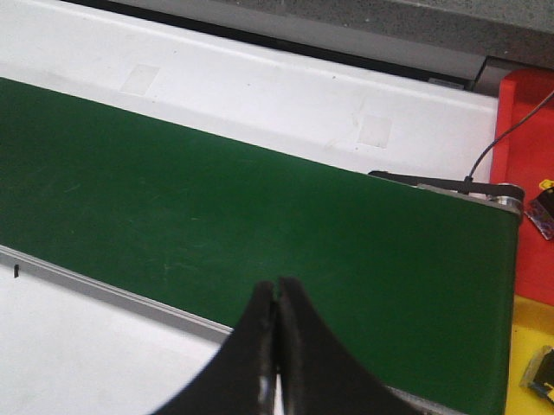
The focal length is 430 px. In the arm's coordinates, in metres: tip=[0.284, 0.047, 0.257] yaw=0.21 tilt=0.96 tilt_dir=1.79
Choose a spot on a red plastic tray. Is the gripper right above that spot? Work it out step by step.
Red plastic tray: pixel (522, 157)
Going straight down, the gripper lands at: (289, 410)
Gap right in the picture ~ 0.236 m
Gap up in the picture ~ 0.229 m
Picture right, in the arm's axes = (cos(yaw), sin(yaw)) = (cos(0.21), sin(0.21)) = (0.978, 0.208)
Picture up, in the arm's axes = (-sin(yaw), cos(yaw)) = (-0.208, 0.978)
Move = gap right * picture right + gap up * picture up = 0.236 * (0.978, 0.208) + 0.229 * (-0.208, 0.978) = (0.183, 0.273) m
Target = tip + move = (0.284, 0.047) + (0.183, 0.273) = (0.467, 0.320) m
Distance to move = sqrt(0.183**2 + 0.273**2) = 0.329 m
Lined up (within 0.02 m)? 0.329 >= 0.02, so no
